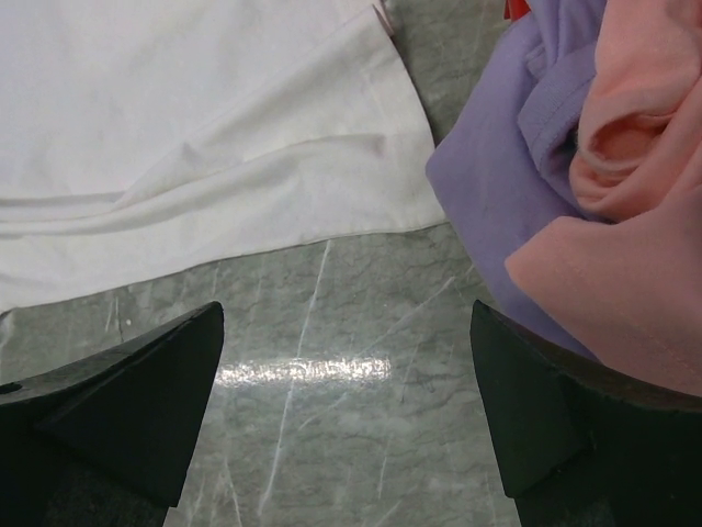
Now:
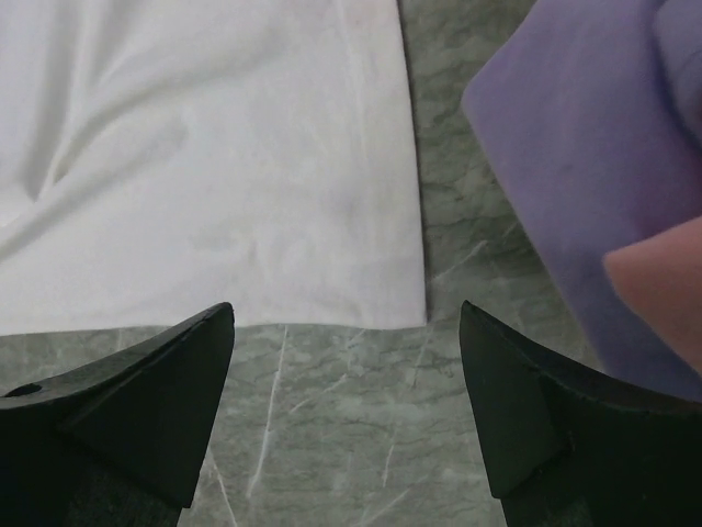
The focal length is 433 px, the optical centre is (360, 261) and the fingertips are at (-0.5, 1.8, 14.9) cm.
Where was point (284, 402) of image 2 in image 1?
[294, 419]
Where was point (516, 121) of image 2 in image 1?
[456, 183]
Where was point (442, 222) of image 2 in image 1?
[420, 263]
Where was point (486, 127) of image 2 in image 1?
[441, 188]
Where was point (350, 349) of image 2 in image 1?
[350, 369]
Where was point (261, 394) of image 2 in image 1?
[275, 412]
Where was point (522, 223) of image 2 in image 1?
[471, 258]
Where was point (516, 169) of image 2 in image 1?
[458, 215]
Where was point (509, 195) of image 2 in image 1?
[460, 237]
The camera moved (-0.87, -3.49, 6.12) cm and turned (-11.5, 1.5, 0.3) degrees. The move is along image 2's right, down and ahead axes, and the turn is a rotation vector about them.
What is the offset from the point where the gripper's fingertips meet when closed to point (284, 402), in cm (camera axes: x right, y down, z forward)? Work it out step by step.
In image 1: (294, 419)
Lens distortion: small
Without the rotation = (294, 419) rotated by (11.5, -1.5, -0.3) degrees = (287, 327)
Disparity in y = 327 - 402 = -75 px
Pixels from centre = 327 - 261 = 66 px
Depth = (focal length * move down - pixels from centre * move ahead) / disparity = (433 * (-3.49) - 66 * 6.12) / (-75) = (-1511.17 - 403.92) / (-75) = -1915.09 / (-75) = 25.5 cm
Right of the camera = (x - centre x) * depth / focal length = (284 - 360) * 25.5 / 433 = -4.5 cm
Down from the camera = (y - centre y) * depth / focal length = (402 - 261) * 25.5 / 433 = 8.3 cm
From the fingertips = (right, down, depth) - fingertips = (-4.5, 8.3, 25.5) - (-0.5, 1.8, 14.9) = (-4.0, 6.5, 10.6) cm
Between the fingers? no
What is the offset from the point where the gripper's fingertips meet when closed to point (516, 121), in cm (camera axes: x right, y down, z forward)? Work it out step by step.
In image 1: (456, 183)
Lens distortion: small
Without the rotation = (456, 183) rotated by (11.5, -1.5, -0.3) degrees = (449, 89)
Disparity in x = 449 - 516 = -67 px
Pixels from centre = 449 - 360 = 89 px
Depth = (focal length * move right - pixels from centre * move ahead) / disparity = (433 * (-0.87) - 89 * 6.12) / (-67) = (-376.71 - 544.68) / (-67) = -921.39 / (-67) = 13.8 cm
Right of the camera = (x - centre x) * depth / focal length = (516 - 360) * 13.8 / 433 = 5.0 cm
Down from the camera = (y - centre y) * depth / focal length = (121 - 261) * 13.8 / 433 = -4.5 cm
From the fingertips = (right, down, depth) - fingertips = (5.0, -4.5, 13.8) - (-0.5, 1.8, 14.9) = (5.5, -6.3, -1.1) cm
Between the fingers? no
